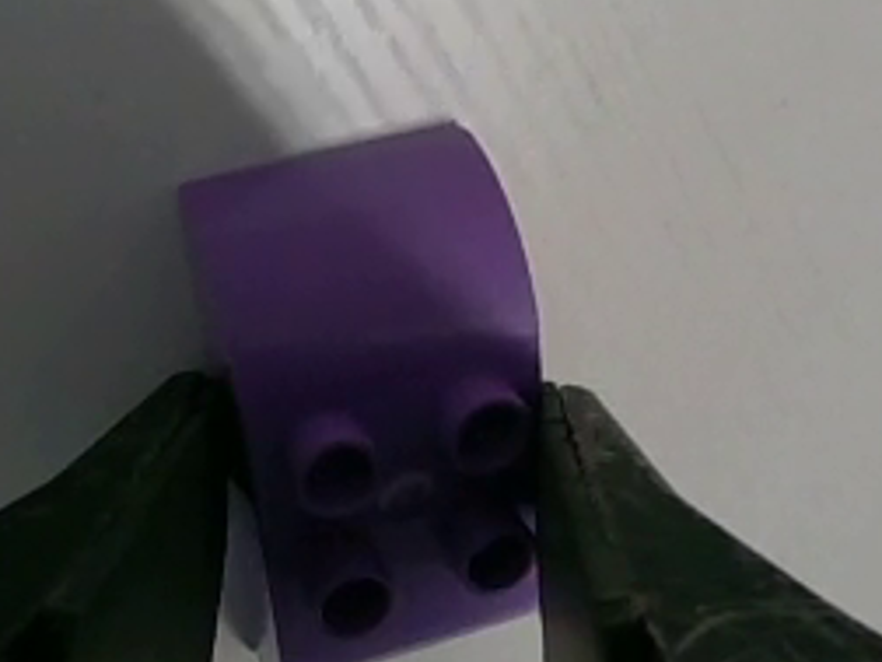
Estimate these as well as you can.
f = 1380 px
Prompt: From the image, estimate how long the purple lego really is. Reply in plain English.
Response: About 52 mm, I think.

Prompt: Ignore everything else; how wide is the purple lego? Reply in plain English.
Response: 29 mm wide.

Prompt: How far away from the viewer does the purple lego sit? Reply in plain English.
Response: I'd estimate 131 mm.

